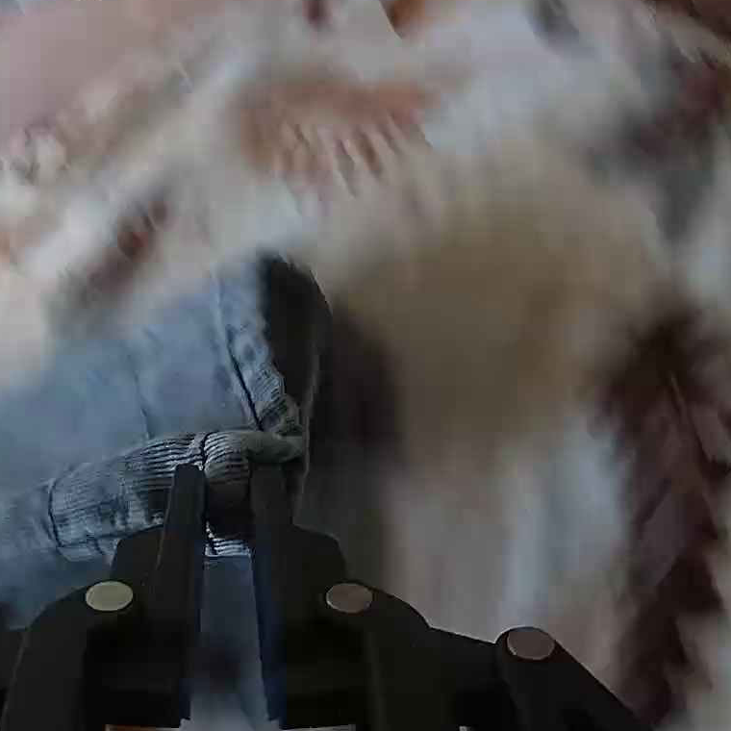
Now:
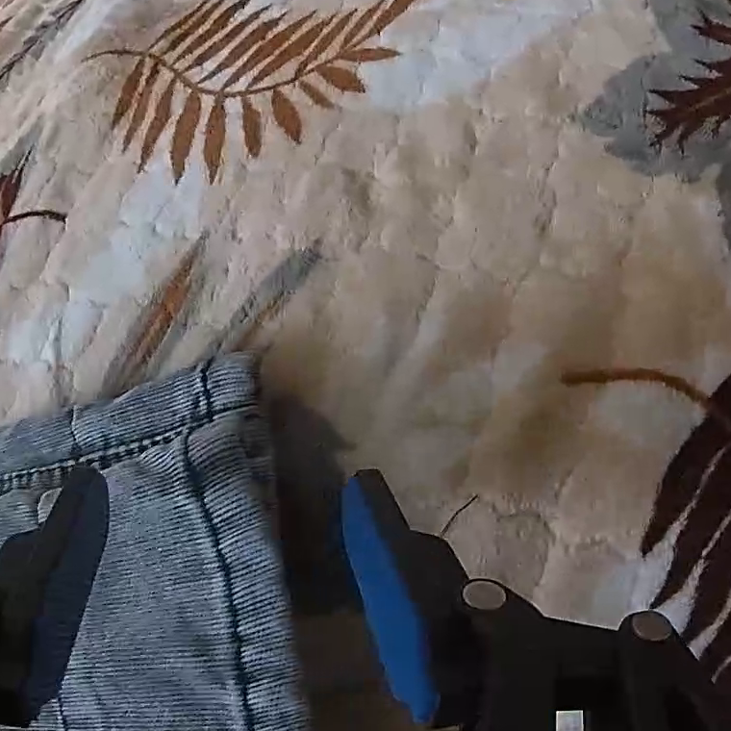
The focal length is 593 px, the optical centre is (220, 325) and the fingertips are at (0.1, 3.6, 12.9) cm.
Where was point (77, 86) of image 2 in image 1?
[213, 129]
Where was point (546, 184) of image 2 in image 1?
[541, 194]
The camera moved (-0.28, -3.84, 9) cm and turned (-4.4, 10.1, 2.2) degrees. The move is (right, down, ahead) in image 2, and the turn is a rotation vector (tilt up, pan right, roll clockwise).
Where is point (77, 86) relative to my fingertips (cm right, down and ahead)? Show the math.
In image 1: (213, 129)
Lens distortion: too large to triangulate
Estimated depth ≈ 30.2 cm
Right of the camera ≈ -7.9 cm
Down from the camera ≈ -13.3 cm
From the fingertips = (right, down, depth) - fingertips = (-7.9, -13.3, 30.2) - (0.1, 3.6, 12.9) = (-8.0, -16.9, 17.3) cm
Between the fingers? no
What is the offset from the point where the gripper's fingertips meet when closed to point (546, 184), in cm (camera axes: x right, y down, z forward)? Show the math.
In image 1: (541, 194)
Lens distortion: too large to triangulate
Estimated depth ≈ 15.8 cm
Right of the camera ≈ 10.0 cm
Down from the camera ≈ -4.3 cm
From the fingertips = (right, down, depth) - fingertips = (10.0, -4.3, 15.8) - (0.1, 3.6, 12.9) = (9.9, -7.9, 2.9) cm
Between the fingers? no
